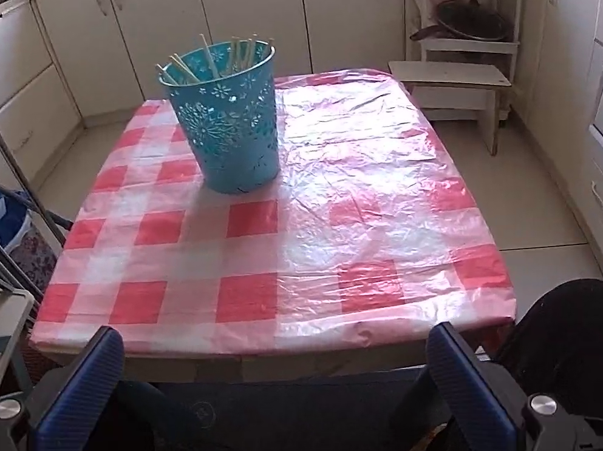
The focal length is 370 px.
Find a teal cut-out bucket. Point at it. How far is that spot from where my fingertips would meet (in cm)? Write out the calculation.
Where the fingertips would meet: at (279, 328), depth ≈ 12.9 cm
Teal cut-out bucket: at (226, 123), depth ≈ 38.0 cm
Ahead = object depth − fingertip depth = 38.0 − 12.9 = 25.1 cm
Right of the fingertips ≈ -5.3 cm
Down from the fingertips ≈ -14.4 cm
Distance = √(ahead² + right² + down²) = √(25.1² + (-5.3)² + (-14.4)²) = 29.4 cm
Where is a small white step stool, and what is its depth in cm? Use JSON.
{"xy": [456, 93], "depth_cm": 98.2}
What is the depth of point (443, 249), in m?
0.343
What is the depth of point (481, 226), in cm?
35.3
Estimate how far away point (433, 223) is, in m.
0.370
